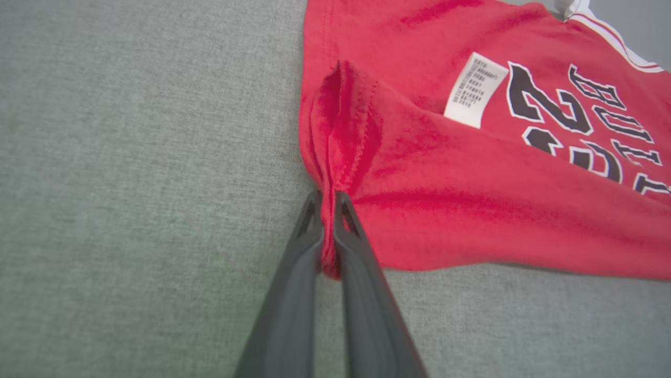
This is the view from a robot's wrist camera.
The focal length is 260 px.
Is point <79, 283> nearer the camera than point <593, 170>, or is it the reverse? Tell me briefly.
Point <79, 283>, I think.

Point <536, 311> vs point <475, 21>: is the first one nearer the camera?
Yes

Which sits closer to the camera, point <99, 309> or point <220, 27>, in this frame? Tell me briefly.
Point <99, 309>, it seems.

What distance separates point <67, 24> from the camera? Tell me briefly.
Roughly 128 mm from the viewpoint.

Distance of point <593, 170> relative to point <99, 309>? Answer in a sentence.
The distance is about 263 mm.

